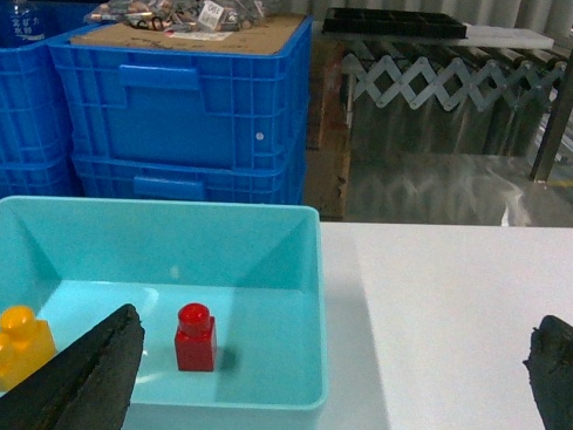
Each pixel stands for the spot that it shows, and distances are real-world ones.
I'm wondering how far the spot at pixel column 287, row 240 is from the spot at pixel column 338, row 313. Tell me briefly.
Straight line: 92 mm.

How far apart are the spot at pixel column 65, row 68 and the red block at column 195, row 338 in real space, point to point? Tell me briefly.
437 mm or so.

